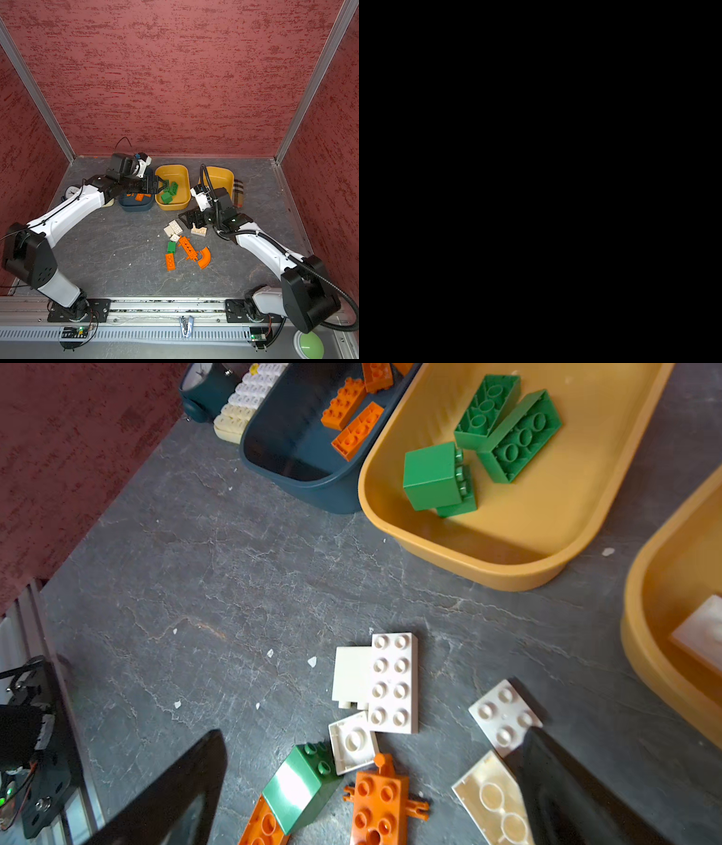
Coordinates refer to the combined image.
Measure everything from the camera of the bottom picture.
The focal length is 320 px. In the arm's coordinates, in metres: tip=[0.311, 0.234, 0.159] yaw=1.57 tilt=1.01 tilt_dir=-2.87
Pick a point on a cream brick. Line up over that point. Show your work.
Cream brick: pixel (494, 803)
Going straight down, the gripper lands at: (452, 754)
Offset right in the image ≈ 0.024 m
Offset up in the image ≈ -0.023 m
Image right, in the arm's axes = (cos(yaw), sin(yaw)) = (cos(1.57), sin(1.57)) = (0.001, 1.000)
Image up, in the arm's axes = (-sin(yaw), cos(yaw)) = (-1.000, 0.001)
Move = offset right · image right + offset up · image up = 0.024 · (0.001, 1.000) + (-0.023) · (-1.000, 0.001) = (0.023, 0.024) m
New position = tip + move = (0.311, 0.234) + (0.023, 0.024) = (0.334, 0.258) m
Distance to move = √(0.023² + 0.024²) = 0.033 m
Lined up before moving (within 0.02 m)? 0.033 ≥ 0.02, so no
